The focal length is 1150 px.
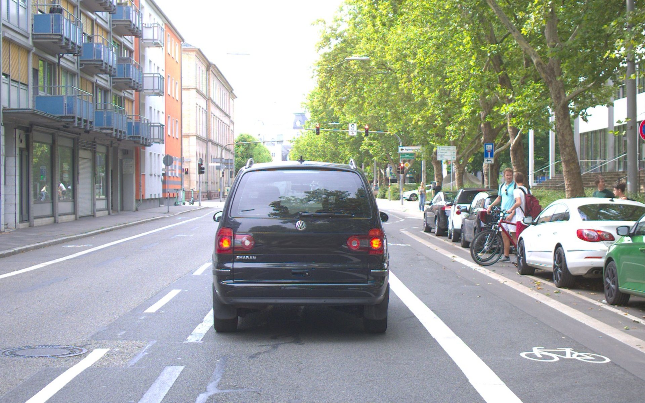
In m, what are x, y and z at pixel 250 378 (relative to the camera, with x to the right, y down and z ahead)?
(-0.54, 1.41, 8.97)

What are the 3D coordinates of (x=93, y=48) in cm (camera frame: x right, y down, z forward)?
(-852, -556, 4318)

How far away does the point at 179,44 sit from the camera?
79.2m

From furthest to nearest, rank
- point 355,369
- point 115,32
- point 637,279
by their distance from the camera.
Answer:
point 115,32 > point 637,279 > point 355,369

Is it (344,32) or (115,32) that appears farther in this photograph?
(344,32)

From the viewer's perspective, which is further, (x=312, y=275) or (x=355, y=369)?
(x=312, y=275)

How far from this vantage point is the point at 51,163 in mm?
43289

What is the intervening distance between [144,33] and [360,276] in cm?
5030

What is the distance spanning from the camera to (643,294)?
14.3 meters

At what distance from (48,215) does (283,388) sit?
3348cm

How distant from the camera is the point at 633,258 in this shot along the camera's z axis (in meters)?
14.9

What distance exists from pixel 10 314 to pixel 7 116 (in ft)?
73.3

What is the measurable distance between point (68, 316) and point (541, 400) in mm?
6615

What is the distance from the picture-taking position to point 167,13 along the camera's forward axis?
235 ft

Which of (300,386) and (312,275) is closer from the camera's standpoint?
(300,386)

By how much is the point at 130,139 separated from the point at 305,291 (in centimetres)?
4809

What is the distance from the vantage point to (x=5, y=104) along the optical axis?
3470cm

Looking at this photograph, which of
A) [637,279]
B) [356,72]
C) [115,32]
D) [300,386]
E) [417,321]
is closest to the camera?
[300,386]

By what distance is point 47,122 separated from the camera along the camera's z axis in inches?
1575

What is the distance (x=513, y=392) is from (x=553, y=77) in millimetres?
30093

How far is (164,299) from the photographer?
1501cm

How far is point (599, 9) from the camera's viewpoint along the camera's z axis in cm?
3811

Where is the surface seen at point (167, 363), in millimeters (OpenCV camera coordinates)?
(-1285, 1388, 9669)
